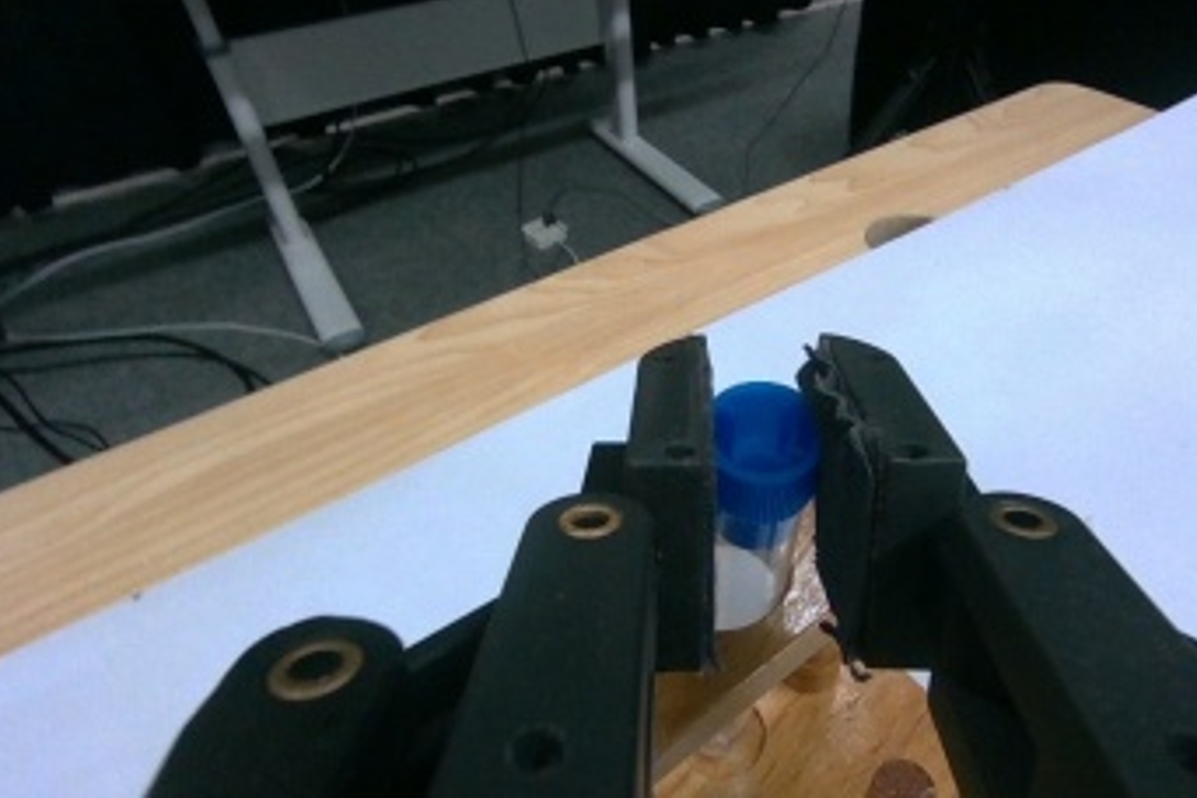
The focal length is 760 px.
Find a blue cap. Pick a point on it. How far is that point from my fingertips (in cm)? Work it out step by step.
Where the fingertips would meet: at (759, 422), depth ~ 11.2 cm
Blue cap: at (764, 421), depth ~ 9.6 cm
Ahead = object depth - fingertip depth = 9.6 - 11.2 = -1.6 cm
Right of the fingertips ~ -0.1 cm
Down from the fingertips ~ -0.1 cm
Straight-line distance = sqrt(ahead**2 + right**2 + down**2) = sqrt((-1.6)**2 + (-0.1)**2 + (-0.1)**2) = 1.6 cm
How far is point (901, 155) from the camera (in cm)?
45.8
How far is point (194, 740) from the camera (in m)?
0.052
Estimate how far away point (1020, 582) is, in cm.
6.2
